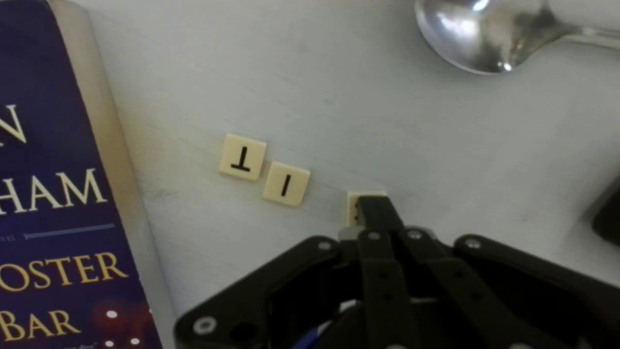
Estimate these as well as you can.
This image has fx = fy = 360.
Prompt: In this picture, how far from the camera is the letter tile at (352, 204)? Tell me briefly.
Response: The letter tile at (352, 204) has a depth from the camera of 6.8in.

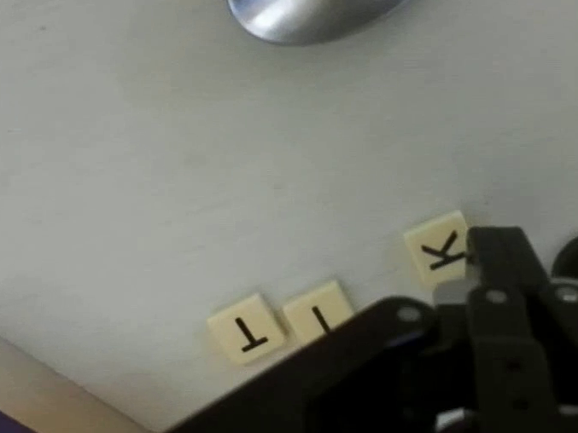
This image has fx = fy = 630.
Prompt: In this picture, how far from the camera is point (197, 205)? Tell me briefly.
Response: Point (197, 205) has a depth from the camera of 7.5in.

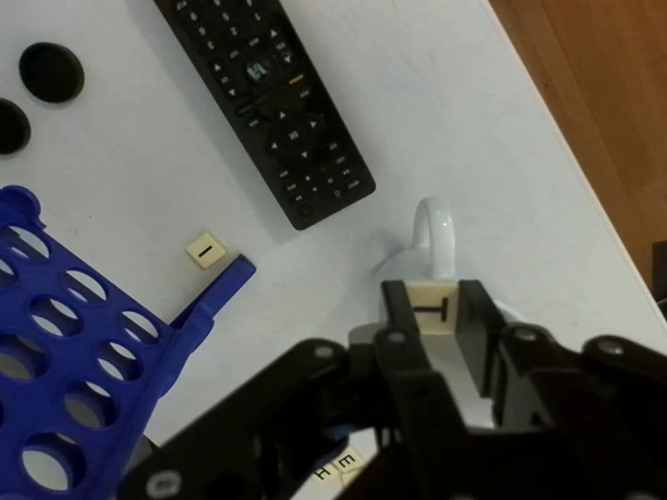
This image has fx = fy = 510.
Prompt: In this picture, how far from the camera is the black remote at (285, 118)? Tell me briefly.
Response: The black remote at (285, 118) has a depth from the camera of 11.1in.

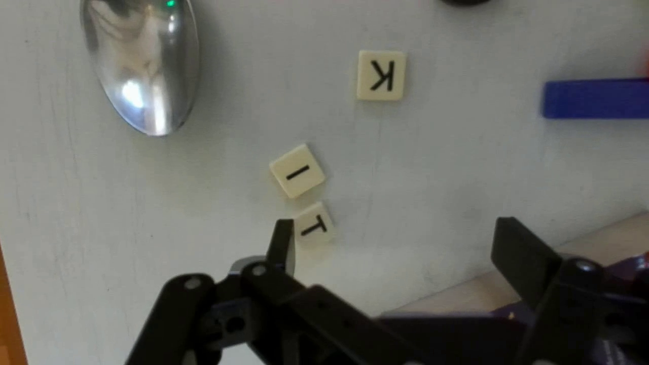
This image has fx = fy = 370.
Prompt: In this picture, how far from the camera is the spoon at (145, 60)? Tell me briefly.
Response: The spoon at (145, 60) has a depth from the camera of 4.9in.

